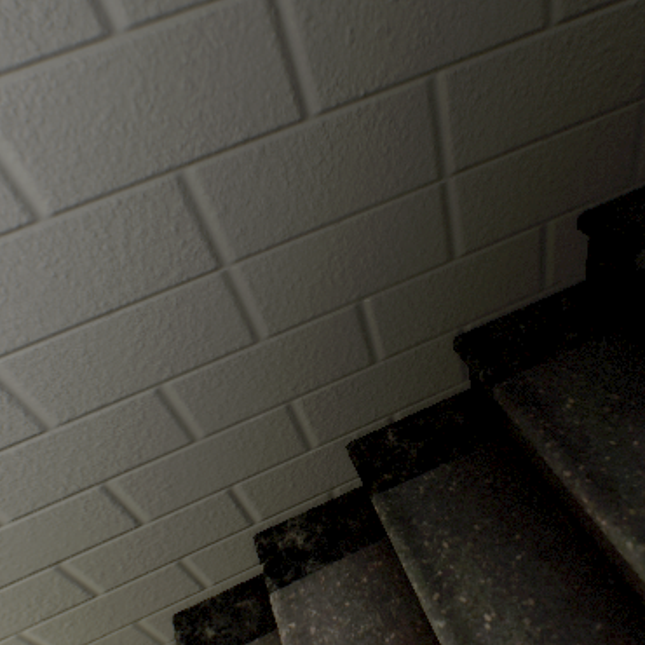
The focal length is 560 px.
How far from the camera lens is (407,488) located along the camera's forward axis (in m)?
1.13

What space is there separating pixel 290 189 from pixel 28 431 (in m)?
0.62

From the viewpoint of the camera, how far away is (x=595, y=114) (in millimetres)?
1009

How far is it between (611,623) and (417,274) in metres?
0.70

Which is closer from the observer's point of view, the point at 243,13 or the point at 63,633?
the point at 243,13

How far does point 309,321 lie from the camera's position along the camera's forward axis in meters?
1.06

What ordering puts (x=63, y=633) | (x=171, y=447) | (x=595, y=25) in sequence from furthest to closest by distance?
1. (x=63, y=633)
2. (x=171, y=447)
3. (x=595, y=25)

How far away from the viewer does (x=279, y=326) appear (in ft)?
3.43

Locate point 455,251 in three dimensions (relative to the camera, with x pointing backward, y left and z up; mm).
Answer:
(-1076, -257, 128)

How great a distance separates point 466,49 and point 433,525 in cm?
82

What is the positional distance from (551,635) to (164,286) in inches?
33.7

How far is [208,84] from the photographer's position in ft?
2.65

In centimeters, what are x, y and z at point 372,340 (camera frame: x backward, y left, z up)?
(-113, -10, -4)

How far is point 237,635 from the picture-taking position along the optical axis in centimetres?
134

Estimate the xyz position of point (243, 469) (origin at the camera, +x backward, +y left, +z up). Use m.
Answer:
(-1.22, 0.17, -0.33)

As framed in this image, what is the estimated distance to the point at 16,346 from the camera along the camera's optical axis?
917 millimetres

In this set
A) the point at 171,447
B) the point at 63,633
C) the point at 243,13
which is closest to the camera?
the point at 243,13

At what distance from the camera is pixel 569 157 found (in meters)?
1.04

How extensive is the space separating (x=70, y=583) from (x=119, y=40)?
3.60 feet

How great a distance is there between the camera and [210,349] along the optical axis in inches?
40.4

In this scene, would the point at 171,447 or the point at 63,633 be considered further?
the point at 63,633

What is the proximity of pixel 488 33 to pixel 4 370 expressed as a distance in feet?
2.98
